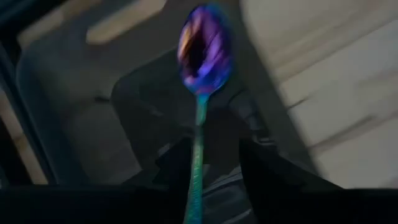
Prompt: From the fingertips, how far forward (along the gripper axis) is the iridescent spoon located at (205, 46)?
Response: 5.6cm.

